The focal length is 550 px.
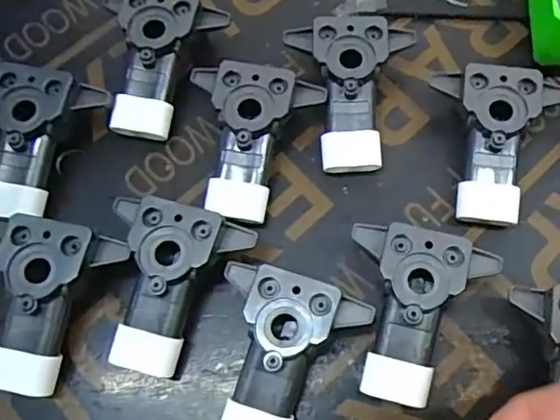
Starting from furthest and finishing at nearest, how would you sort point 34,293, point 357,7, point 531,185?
point 357,7
point 531,185
point 34,293

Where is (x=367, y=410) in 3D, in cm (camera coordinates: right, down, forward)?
(3.4, 7.9, 21.0)

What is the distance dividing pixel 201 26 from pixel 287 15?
50 mm

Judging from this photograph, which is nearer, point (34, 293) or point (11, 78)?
point (34, 293)

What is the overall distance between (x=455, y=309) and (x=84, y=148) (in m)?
0.18

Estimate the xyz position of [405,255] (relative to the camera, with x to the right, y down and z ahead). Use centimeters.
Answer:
(4.8, 1.7, 20.4)

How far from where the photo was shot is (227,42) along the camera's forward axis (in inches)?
10.93

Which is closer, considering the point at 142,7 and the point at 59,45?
the point at 142,7

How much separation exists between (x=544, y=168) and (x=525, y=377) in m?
0.09

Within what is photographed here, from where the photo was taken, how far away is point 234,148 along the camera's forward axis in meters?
0.24

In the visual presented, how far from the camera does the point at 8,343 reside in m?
0.22

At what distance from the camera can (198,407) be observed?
8.47 inches

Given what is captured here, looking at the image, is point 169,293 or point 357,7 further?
point 357,7

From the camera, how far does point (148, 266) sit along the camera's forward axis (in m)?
0.21

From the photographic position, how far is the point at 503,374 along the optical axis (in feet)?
0.68

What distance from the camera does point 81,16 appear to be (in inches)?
11.44

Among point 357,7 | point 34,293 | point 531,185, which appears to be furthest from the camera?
point 357,7

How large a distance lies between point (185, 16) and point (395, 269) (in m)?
0.14

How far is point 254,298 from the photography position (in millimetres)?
203

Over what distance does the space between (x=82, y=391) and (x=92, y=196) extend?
8.3cm

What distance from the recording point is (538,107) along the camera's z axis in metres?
0.22

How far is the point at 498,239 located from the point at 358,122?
7.9 centimetres

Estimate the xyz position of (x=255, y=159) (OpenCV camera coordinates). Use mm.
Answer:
(-9, -21, 235)
